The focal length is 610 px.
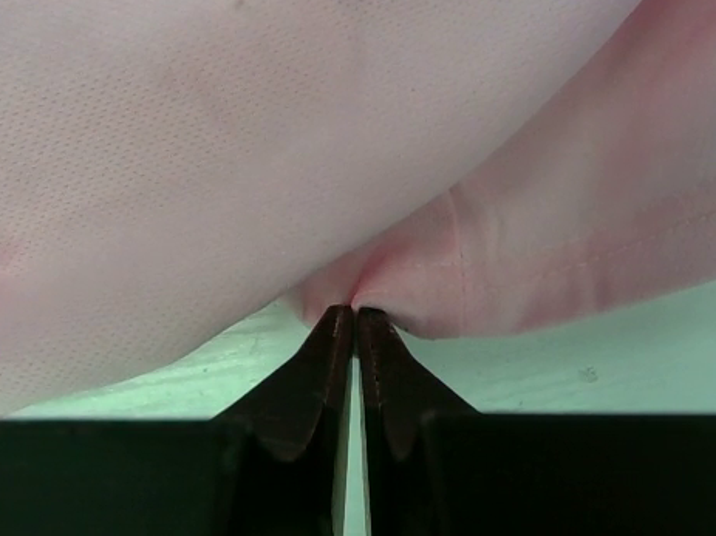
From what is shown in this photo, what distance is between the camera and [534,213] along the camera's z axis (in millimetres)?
140

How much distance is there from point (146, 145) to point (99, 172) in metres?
0.011

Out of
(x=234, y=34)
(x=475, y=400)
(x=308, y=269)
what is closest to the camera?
(x=234, y=34)

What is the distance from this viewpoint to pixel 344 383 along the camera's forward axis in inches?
3.75

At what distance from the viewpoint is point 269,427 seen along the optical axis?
0.256 ft

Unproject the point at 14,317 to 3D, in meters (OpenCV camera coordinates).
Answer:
(-0.076, 0.011, 0.135)

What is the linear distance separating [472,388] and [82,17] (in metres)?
0.125

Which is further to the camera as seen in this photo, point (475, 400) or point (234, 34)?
point (475, 400)

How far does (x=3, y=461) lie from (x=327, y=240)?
0.102 meters

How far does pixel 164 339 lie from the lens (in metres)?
0.133

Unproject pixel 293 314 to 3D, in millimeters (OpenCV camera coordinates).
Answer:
(-16, 11, 153)

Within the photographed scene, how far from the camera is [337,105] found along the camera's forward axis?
0.123m

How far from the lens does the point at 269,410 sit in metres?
0.085

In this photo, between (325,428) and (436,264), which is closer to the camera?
(325,428)

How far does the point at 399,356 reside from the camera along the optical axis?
0.109 m

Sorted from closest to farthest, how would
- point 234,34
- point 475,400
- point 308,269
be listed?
point 234,34, point 308,269, point 475,400

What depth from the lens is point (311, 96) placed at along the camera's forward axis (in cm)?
12.2

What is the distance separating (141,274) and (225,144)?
1.31 inches

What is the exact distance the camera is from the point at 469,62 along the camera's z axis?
0.393 ft

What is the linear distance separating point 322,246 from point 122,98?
0.051 m

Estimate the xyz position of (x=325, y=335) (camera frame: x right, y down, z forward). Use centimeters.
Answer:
(-0.6, 1.3, 12.1)

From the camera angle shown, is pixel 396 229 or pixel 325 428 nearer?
pixel 325 428

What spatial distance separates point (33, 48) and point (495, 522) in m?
0.126
